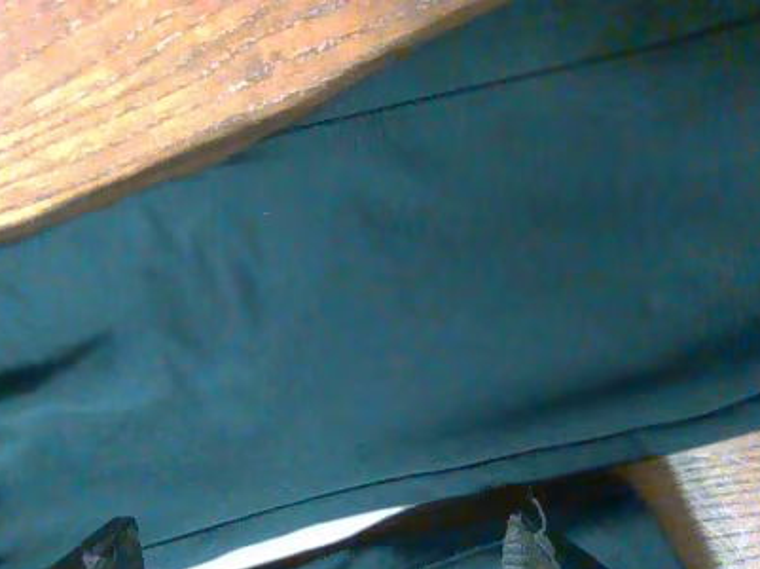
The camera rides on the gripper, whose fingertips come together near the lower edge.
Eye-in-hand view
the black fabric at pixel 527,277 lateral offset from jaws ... 2.4 inches right
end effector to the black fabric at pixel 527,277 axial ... 4.0 inches
